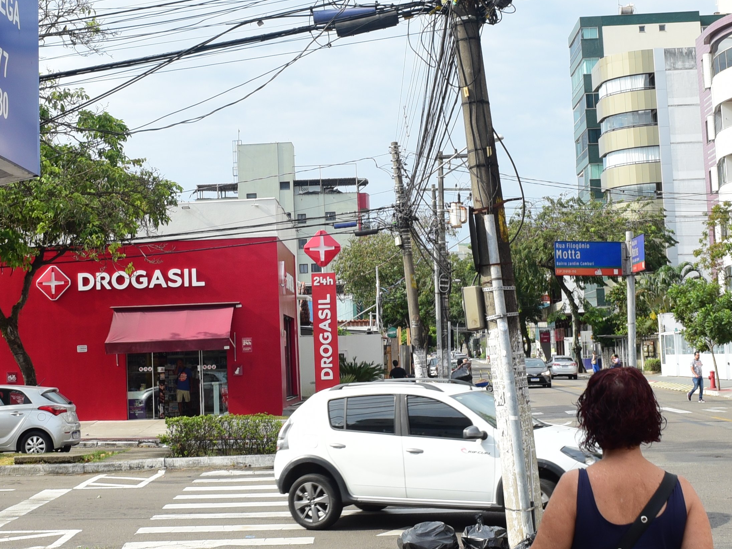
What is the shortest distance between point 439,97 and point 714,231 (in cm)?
4234

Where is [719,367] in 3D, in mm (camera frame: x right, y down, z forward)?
(17730, 4621, 61295)

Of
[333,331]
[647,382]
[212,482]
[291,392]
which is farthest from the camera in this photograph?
[291,392]

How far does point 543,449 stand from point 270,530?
10.9 ft

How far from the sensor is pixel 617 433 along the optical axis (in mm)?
3598

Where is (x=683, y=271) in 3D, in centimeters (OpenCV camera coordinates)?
(1828, -21, 6990)

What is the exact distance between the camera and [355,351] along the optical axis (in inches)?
2410

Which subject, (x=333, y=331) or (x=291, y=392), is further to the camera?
(x=291, y=392)

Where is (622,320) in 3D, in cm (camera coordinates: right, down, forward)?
(1721, 303, 8117)

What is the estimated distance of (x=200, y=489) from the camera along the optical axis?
1799cm

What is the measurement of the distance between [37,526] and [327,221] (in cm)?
3080

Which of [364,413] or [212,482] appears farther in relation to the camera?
[212,482]

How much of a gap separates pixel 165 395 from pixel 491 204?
25751mm

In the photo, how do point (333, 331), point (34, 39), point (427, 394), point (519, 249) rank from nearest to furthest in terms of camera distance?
point (34, 39) < point (427, 394) < point (333, 331) < point (519, 249)

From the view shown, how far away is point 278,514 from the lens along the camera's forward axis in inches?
589

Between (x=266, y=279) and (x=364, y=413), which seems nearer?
(x=364, y=413)

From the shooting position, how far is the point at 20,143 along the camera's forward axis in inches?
327

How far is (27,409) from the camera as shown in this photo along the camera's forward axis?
78.5 feet

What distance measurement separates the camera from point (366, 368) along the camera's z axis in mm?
48093

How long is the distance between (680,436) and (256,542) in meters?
14.2

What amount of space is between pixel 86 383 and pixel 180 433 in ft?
50.7

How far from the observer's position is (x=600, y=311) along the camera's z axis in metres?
80.4

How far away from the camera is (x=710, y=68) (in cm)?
6433
